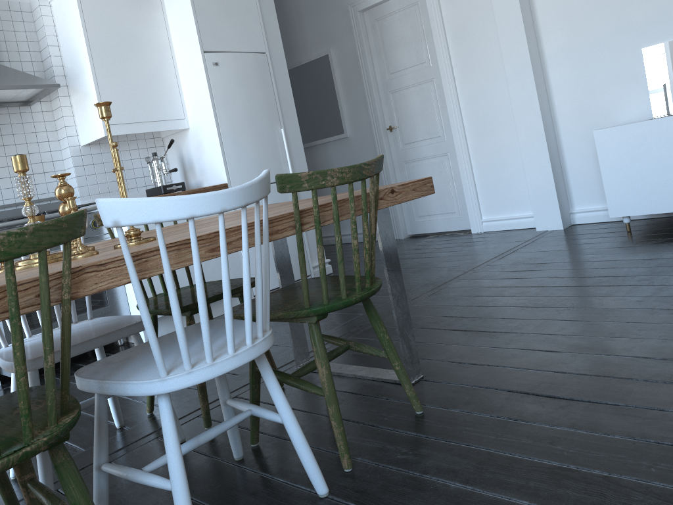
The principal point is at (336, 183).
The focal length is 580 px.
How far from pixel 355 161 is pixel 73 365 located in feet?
11.7

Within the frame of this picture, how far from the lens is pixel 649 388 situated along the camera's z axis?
66.7 inches

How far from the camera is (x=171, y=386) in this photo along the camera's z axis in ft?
4.07

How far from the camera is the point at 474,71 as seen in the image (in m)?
5.12

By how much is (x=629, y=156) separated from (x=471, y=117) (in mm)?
1602

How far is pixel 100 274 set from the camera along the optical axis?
118cm

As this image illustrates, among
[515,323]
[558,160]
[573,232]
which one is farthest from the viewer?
[558,160]

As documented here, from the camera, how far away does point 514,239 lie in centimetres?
458

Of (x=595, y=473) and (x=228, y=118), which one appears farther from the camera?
(x=228, y=118)

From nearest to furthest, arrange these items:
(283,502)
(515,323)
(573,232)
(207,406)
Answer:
(283,502), (207,406), (515,323), (573,232)

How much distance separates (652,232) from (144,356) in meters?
3.48

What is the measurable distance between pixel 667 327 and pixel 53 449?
2026 millimetres

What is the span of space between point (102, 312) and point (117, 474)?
2.29 meters

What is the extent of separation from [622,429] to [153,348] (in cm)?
120

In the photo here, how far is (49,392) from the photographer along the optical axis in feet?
3.48

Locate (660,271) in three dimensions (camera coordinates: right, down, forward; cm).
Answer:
(161, 44, 287)

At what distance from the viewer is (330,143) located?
21.1 ft

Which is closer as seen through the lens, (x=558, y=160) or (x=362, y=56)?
(x=558, y=160)

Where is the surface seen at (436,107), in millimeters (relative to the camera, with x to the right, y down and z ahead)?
(953, -722, 5505)

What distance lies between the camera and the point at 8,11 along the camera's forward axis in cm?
395

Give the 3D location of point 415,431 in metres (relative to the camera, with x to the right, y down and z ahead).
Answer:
(0.24, 0.74, 1.72)

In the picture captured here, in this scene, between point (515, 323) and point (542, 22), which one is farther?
point (542, 22)

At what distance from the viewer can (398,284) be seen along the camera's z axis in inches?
82.7
